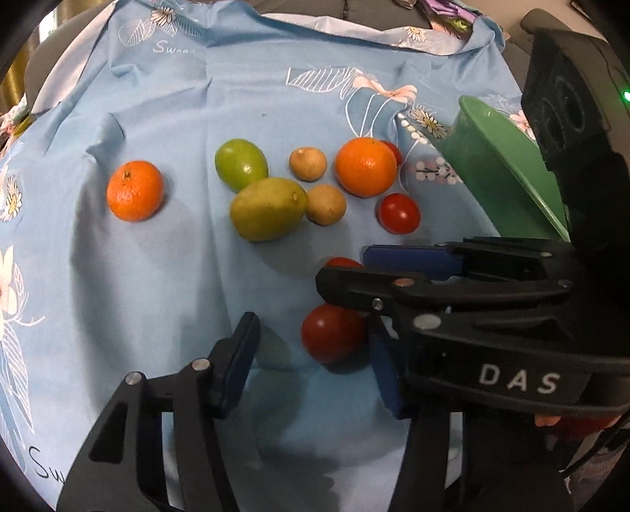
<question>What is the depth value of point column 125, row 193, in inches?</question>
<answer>Roughly 4.2 inches</answer>
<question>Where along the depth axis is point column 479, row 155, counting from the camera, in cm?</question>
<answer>Roughly 14.2 centimeters</answer>
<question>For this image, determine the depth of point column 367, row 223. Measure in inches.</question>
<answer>Roughly 6.5 inches</answer>
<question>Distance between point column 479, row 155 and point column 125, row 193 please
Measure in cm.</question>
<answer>Roughly 24.6 centimeters</answer>
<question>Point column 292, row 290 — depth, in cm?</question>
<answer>Roughly 13.6 centimeters</answer>
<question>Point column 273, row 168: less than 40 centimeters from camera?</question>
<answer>Yes</answer>
